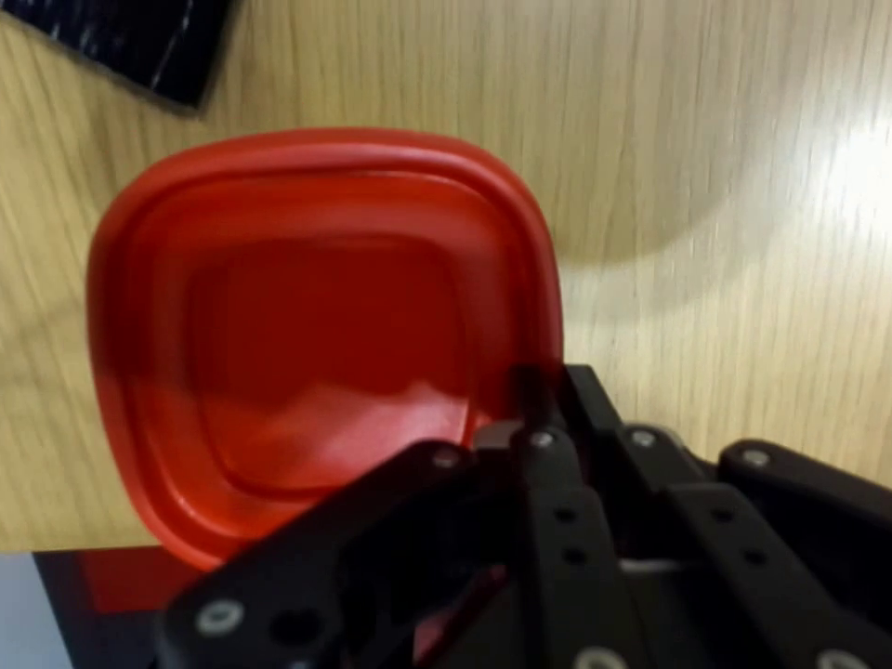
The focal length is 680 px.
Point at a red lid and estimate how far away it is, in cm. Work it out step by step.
Position in the image: (323, 300)
Edge pixels: (100, 406), (532, 198)
Size in pixels = √((532 - 100)² + (406 - 198)²) = 479 px
Physical size ≈ 12.0 cm
Depth = focal length × physical size / size in pixels = 680 × 12.0 / 479 = 17.0 cm
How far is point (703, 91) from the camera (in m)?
0.239
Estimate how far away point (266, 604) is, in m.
0.086
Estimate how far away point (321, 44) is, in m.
0.232
